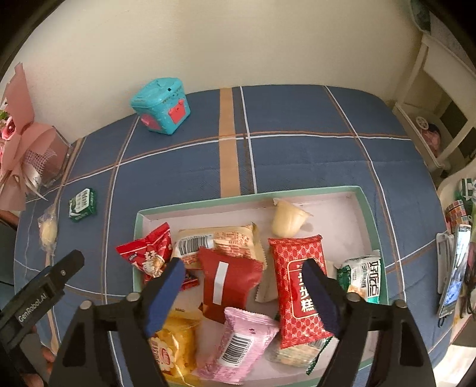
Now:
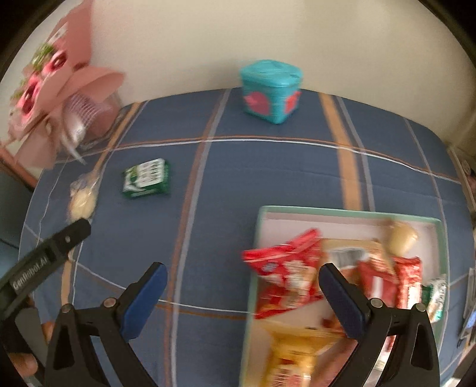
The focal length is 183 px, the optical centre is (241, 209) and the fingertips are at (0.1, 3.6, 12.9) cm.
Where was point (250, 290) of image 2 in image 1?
[133, 278]
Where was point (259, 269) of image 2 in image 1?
[129, 260]
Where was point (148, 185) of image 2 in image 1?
[81, 210]
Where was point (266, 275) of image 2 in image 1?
[132, 264]
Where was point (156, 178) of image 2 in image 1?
[85, 204]
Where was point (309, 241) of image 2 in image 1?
[161, 234]
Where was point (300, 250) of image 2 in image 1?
[154, 242]
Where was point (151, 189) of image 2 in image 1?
[84, 212]
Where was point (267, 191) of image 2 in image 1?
[154, 196]
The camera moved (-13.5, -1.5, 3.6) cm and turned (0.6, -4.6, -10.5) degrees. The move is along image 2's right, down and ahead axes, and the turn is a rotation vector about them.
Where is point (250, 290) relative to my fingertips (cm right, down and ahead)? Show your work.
Same point in image 1: (133, 278)
Lens distortion: too large to triangulate
Depth ≈ 18.0 cm
Right of the camera ≈ 0.9 cm
Down from the camera ≈ 8.5 cm
Offset = (right, down, depth) - fingertips = (0.9, 8.5, 18.0) - (0.1, 3.6, 12.9) = (0.8, 4.9, 5.1) cm
Is that point where the fingertips would close? no
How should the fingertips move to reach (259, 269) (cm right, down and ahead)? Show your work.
Same point in image 1: (129, 260)
Lens distortion: too large to triangulate
Depth ≈ 14.5 cm
Right of the camera ≈ 1.5 cm
Down from the camera ≈ 4.9 cm
Offset = (right, down, depth) - fingertips = (1.5, 4.9, 14.5) - (0.1, 3.6, 12.9) = (1.4, 1.3, 1.6) cm
Is that point where the fingertips would close? maybe
